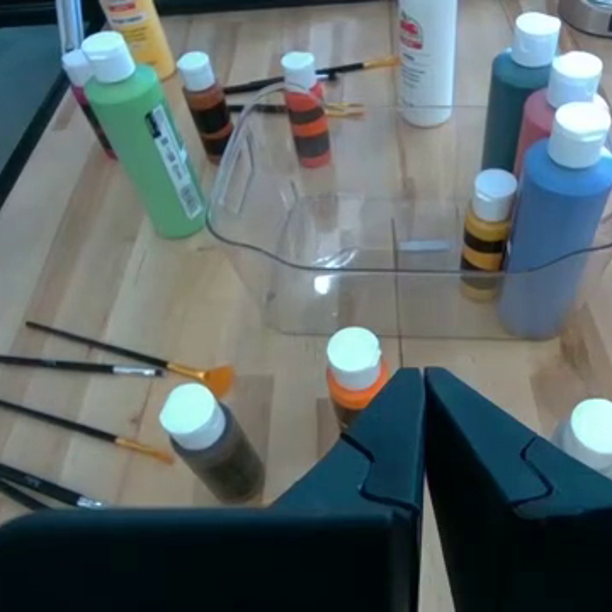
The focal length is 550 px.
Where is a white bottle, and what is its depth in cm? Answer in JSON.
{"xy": [441, 39], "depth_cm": 47.4}
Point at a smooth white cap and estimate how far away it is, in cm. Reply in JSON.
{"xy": [191, 415], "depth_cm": 26.2}
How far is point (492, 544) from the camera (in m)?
0.07
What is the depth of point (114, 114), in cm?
37.2
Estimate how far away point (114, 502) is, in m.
0.34
